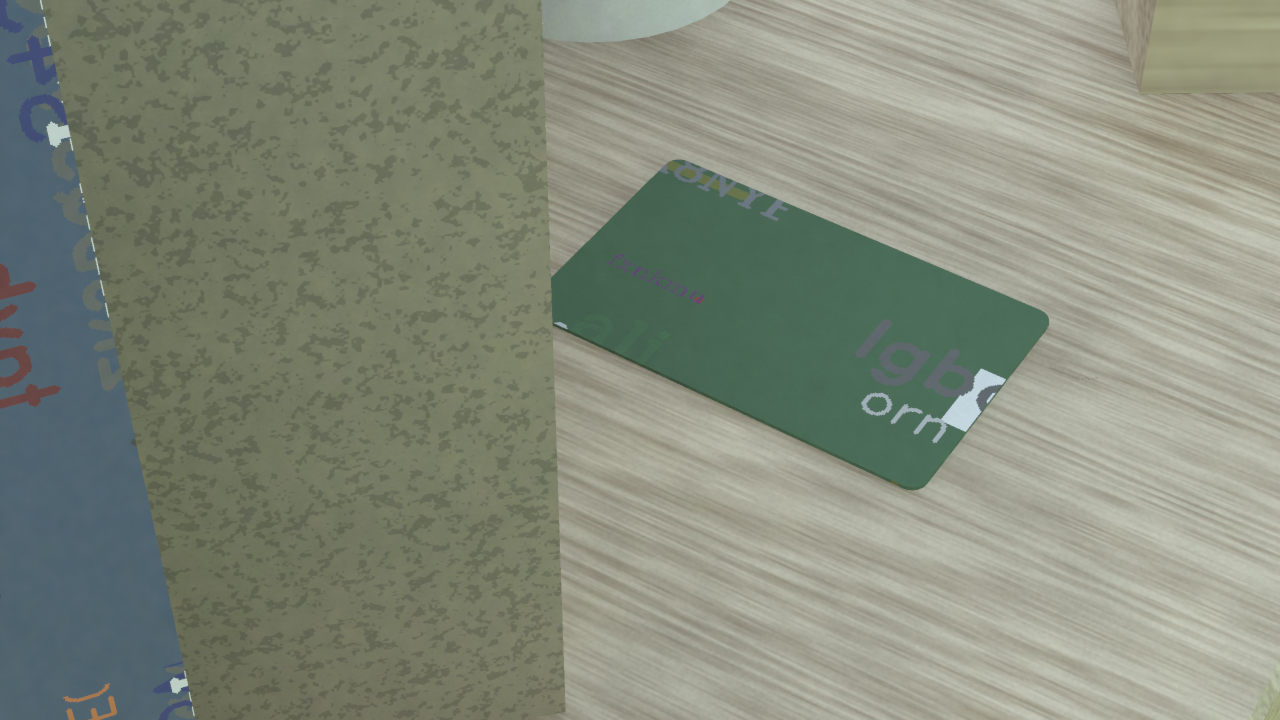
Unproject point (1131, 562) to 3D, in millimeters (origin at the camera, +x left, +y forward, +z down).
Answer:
(-85, 412, 35)

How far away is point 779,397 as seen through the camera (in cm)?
43.8

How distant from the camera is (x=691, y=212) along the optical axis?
0.475 metres

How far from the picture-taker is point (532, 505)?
35.2cm

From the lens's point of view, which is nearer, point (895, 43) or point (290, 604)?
point (290, 604)

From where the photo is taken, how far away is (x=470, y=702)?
38.2cm

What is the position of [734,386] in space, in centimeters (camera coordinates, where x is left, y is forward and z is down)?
(-1.7, 44.0, 0.5)

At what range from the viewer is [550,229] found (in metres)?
0.472

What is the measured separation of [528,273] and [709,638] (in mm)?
102

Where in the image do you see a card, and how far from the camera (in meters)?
[795, 321], 0.453 meters

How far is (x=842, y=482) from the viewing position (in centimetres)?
42.5

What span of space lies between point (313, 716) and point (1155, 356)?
0.174m

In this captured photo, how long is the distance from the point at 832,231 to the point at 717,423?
2.23 inches

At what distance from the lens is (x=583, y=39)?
0.515 metres

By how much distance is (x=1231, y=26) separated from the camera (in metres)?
0.490

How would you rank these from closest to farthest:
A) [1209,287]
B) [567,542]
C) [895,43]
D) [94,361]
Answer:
[94,361] < [567,542] < [1209,287] < [895,43]

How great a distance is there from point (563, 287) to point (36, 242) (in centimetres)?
27.0

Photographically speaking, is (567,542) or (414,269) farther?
(567,542)
